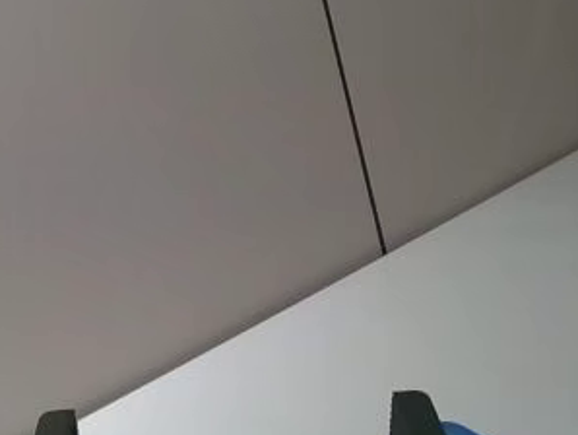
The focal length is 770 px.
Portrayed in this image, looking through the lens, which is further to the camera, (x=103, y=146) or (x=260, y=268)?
(x=260, y=268)

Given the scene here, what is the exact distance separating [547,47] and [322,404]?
42.0cm

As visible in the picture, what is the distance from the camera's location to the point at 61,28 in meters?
0.483

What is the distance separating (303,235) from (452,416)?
206 mm

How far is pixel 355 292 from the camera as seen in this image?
61.4 centimetres

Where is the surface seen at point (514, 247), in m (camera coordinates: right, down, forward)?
(0.176, 0.023, 0.630)

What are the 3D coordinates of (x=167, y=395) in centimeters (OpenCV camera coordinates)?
(-8.6, 12.4, 53.8)

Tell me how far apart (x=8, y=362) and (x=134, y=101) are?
0.197 meters

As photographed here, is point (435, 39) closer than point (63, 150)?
No

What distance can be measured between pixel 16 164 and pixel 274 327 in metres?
0.231

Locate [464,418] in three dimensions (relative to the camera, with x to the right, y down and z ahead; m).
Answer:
(0.100, 0.115, 0.463)

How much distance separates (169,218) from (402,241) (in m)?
0.230

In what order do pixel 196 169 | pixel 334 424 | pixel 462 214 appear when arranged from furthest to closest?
pixel 462 214 > pixel 196 169 > pixel 334 424

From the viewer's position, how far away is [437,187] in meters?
0.697

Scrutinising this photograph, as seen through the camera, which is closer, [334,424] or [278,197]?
[334,424]

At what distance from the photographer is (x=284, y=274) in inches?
24.57

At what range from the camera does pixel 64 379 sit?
1.742 ft

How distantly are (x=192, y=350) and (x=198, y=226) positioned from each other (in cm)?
9.7

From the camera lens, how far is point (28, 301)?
0.504 metres

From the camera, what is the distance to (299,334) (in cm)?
57.5

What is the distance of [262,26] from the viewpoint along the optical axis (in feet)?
1.860

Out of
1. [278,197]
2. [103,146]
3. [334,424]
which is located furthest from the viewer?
[278,197]

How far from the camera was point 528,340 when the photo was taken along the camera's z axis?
519 mm
